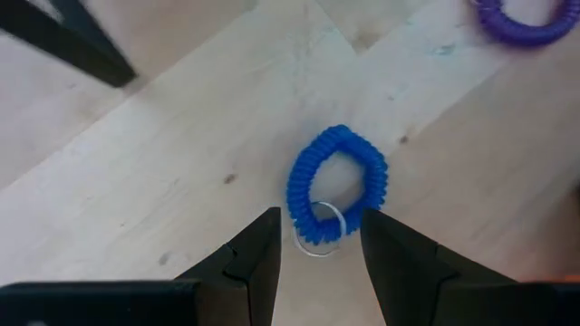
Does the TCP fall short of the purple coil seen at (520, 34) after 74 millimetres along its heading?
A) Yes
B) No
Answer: B
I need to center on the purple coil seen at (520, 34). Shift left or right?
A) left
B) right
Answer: B
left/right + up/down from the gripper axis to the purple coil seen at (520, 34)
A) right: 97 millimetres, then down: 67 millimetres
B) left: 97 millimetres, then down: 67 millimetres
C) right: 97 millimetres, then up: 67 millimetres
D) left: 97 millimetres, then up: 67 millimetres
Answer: C
